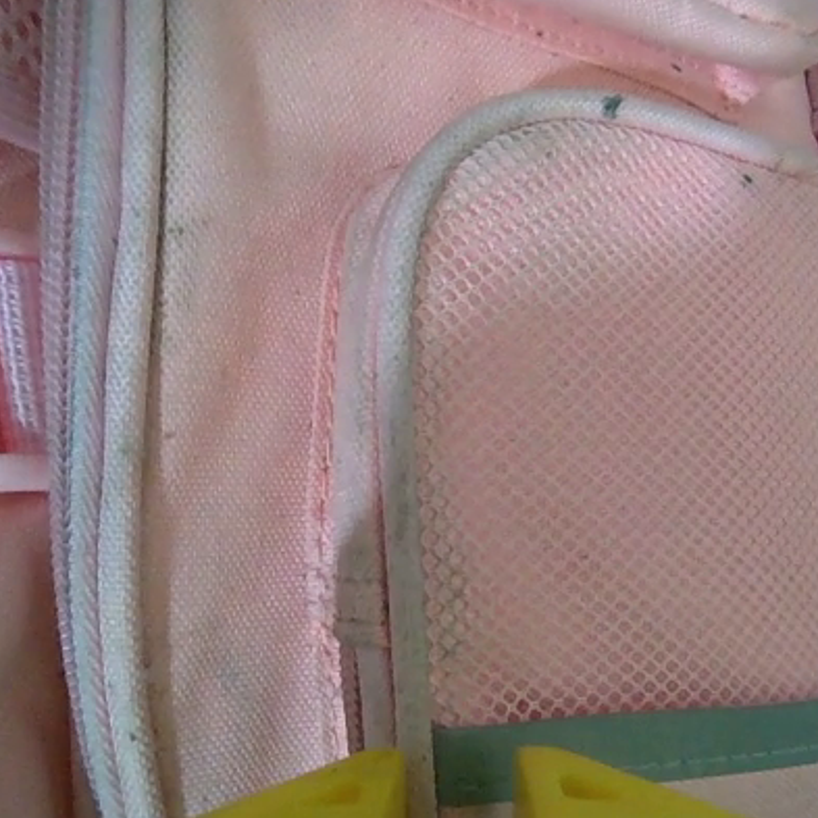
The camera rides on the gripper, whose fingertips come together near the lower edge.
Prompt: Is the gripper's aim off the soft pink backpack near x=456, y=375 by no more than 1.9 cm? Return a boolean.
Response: False

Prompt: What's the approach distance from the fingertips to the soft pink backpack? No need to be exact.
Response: The soft pink backpack lies ahead of the gripper tips, along the gripper axis, by 3 cm.

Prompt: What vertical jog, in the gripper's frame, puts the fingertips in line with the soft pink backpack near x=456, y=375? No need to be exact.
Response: In the gripper frame, the vertical correction needed to align with the soft pink backpack near x=456, y=375 is 4 cm up.

